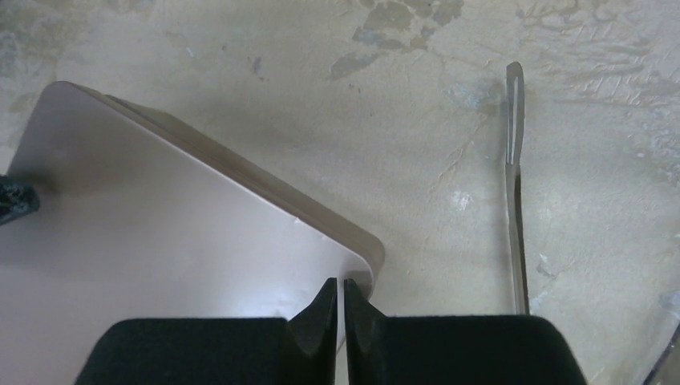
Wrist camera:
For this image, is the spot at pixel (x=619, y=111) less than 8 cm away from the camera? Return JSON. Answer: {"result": false}
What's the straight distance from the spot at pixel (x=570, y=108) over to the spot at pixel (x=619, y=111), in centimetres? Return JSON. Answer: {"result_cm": 2.6}
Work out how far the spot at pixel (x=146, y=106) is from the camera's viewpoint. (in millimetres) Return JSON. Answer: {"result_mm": 256}
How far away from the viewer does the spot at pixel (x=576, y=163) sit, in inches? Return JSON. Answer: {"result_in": 8.0}
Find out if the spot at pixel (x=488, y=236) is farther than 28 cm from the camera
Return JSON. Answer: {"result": false}
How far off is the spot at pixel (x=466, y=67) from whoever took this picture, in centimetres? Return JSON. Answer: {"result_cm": 21.3}
